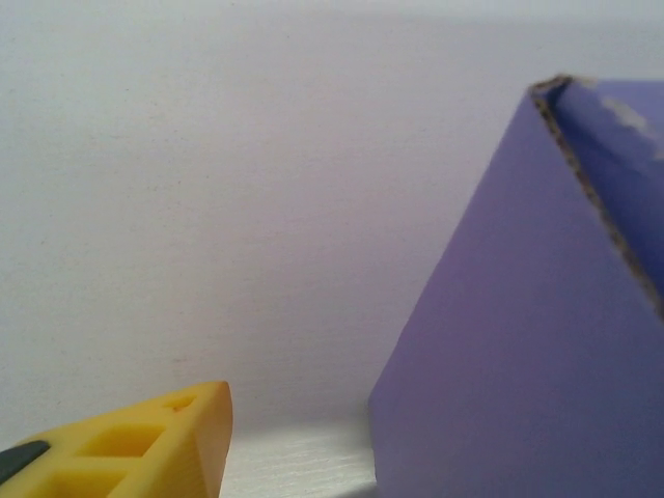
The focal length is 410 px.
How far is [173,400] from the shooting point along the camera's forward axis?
0.259 feet

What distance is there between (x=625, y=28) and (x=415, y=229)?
0.12 m

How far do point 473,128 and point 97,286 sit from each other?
0.422 ft

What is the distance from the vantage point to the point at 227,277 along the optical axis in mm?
119

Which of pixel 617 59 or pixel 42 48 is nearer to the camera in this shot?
pixel 42 48

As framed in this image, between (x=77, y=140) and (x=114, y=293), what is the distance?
4.5cm

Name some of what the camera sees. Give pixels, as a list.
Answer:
- raised purple panel (518, 342)

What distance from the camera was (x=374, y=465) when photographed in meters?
0.12

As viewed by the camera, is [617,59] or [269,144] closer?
[269,144]

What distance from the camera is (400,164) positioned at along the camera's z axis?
0.13 meters

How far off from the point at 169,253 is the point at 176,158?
28 millimetres

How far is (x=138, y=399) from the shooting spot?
0.366 feet

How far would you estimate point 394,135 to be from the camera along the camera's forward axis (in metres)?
0.13

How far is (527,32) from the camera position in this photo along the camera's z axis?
148 mm

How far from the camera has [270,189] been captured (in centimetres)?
12.4

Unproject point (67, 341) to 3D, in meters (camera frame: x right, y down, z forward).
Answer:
(-0.071, 0.025, 0.110)

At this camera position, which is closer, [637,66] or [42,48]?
[42,48]

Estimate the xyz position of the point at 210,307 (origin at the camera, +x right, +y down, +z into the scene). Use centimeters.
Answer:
(-3.4, 1.7, 11.8)
